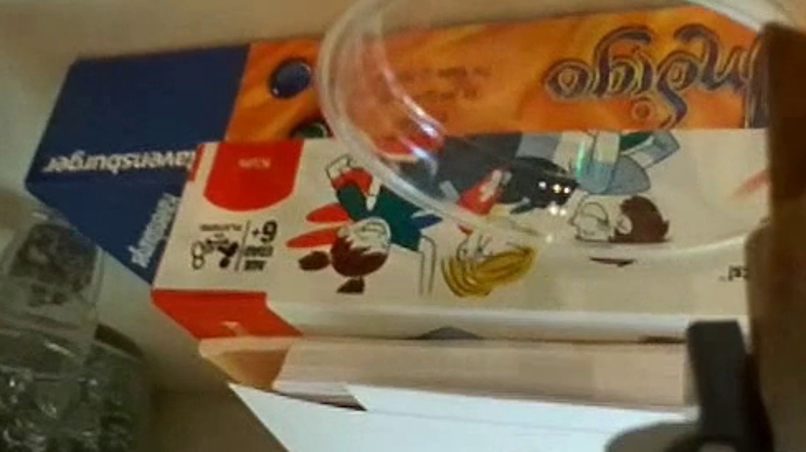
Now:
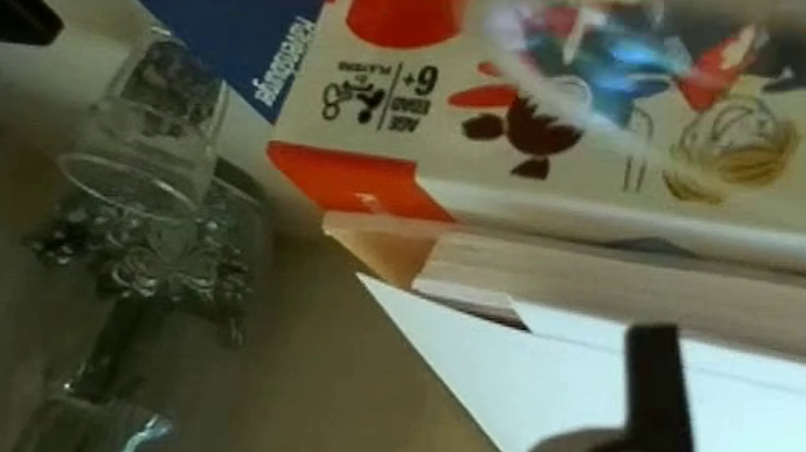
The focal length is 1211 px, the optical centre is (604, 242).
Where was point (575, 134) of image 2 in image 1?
[381, 258]
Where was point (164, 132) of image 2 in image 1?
[48, 301]
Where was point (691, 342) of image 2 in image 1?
[487, 399]
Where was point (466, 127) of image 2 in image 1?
[301, 262]
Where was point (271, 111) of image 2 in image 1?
[147, 270]
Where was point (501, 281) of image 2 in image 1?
[339, 374]
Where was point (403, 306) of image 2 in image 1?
[268, 405]
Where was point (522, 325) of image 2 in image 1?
[359, 406]
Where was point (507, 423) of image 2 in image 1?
out of view
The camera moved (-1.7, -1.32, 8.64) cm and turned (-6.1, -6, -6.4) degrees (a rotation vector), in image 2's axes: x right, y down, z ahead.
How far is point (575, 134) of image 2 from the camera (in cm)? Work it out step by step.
Match in image 1: (381, 258)
Lens distortion: small
Corrected for the turn = (381, 258) rotated by (6.1, 6, 6.4) degrees = (516, 112)
Shift in x = 516 - 575 = -59 px
Pixels from centre = 516 - 604 = -88 px
Depth = (focal length * move right - pixels from centre * move ahead) / shift = (1211 * (-1.7) - (-88) * 8.64) / (-59) = (-2058.7 - (-760.32)) / (-59) = -1298.38 / (-59) = 22.0 cm
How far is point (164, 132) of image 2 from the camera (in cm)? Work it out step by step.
Match in image 1: (48, 301)
Lens distortion: small
Corrected for the turn = (48, 301) rotated by (6.1, 6, 6.4) degrees = (198, 119)
Shift in x = 198 - 164 = 34 px
Pixels from centre = 198 - 604 = -406 px
Depth = (focal length * move right - pixels from centre * move ahead) / shift = (1211 * (-1.7) - (-406) * 8.64) / 34 = (-2058.7 - (-3507.84)) / 34 = 1449.14 / 34 = 42.6 cm
